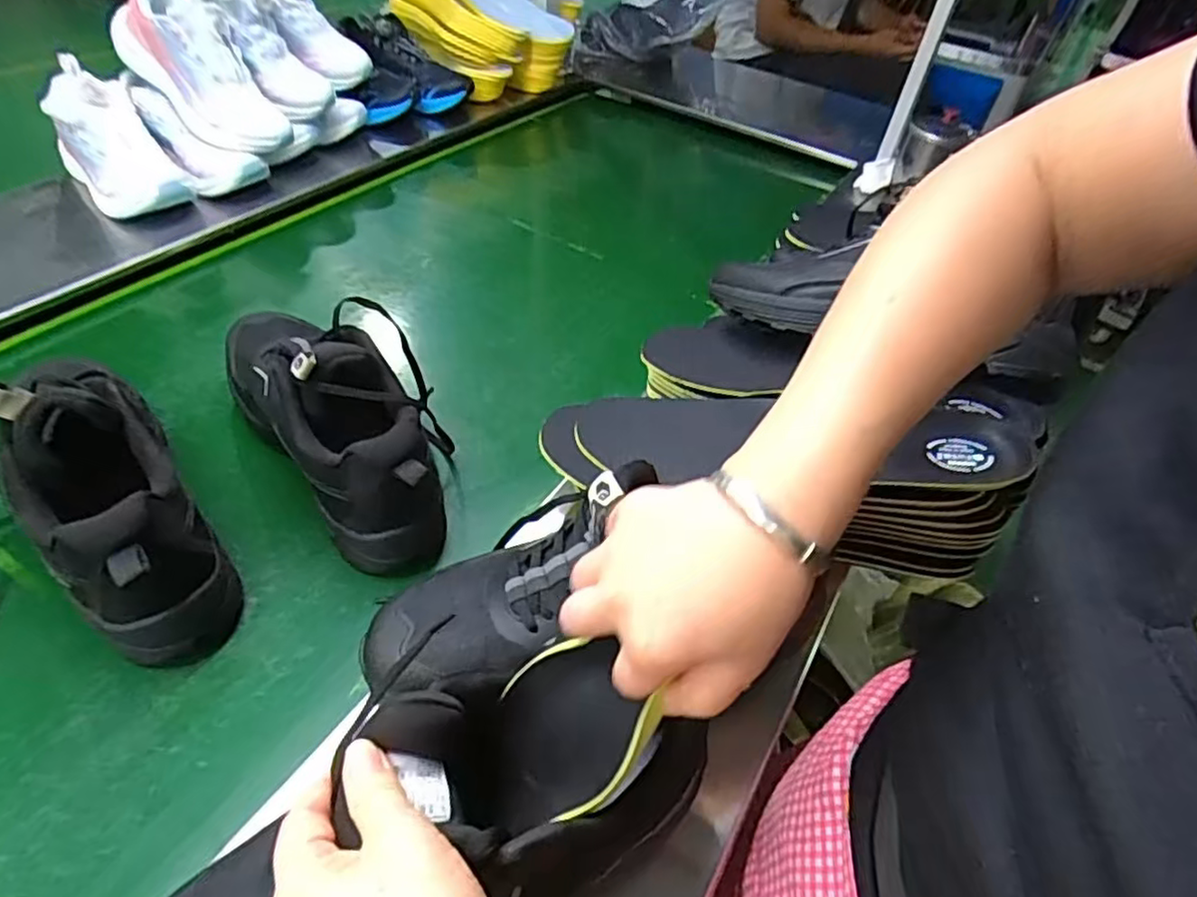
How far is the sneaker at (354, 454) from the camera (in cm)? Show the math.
Opposite edges: (281, 312), (400, 577)
Physical span across the line of sight ≈ 24.2 cm
Span in pixels = √((400 − 281)² + (577 − 312)²) = 290 px
Focal length ≈ 670 px
Distance from the camera = focal length × physical span ÷ span in pixels = 670 × 24.2 ÷ 290 = 55.9 cm
